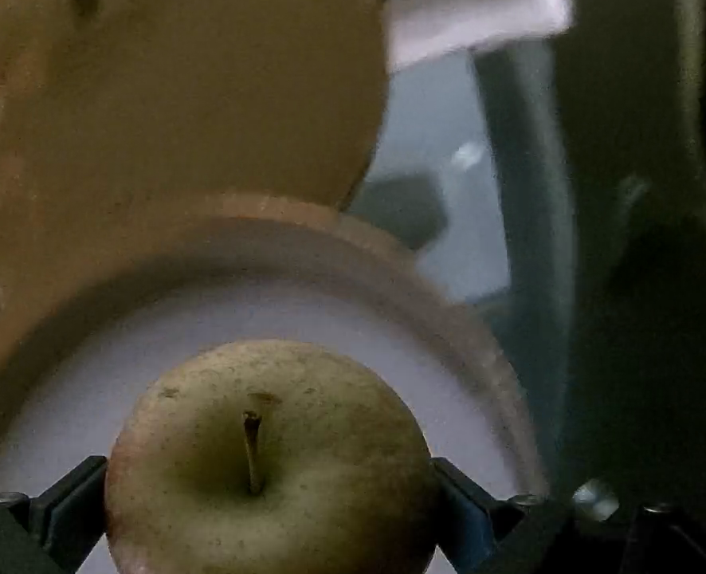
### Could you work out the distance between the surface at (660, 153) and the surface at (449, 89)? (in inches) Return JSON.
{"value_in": 7.0}

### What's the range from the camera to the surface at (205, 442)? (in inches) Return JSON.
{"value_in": 4.5}

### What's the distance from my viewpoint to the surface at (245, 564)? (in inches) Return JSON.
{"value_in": 3.9}

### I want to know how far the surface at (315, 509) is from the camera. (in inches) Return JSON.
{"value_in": 4.2}

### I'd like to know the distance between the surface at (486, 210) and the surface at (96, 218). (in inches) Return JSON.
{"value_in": 10.0}

